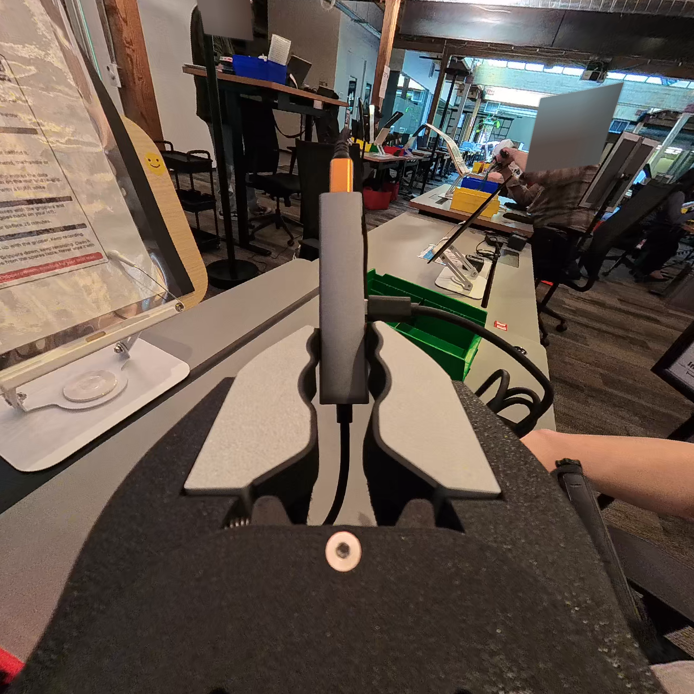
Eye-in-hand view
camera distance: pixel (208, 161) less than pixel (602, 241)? Nope
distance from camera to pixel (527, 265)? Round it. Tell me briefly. The depth of pixel (527, 265) is 1.4 meters.
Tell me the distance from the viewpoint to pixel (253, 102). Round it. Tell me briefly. The estimated depth of pixel (253, 102) from the camera is 2.2 meters.
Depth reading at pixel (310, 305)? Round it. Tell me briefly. Relative to the camera, pixel (310, 305) sits at a depth of 0.7 meters.
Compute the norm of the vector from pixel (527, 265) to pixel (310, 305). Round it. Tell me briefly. The distance separating pixel (527, 265) and pixel (310, 305) is roughly 1.2 meters.
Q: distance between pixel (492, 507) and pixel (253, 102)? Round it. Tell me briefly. A straight line from pixel (492, 507) to pixel (253, 102) would be 2.9 meters long.
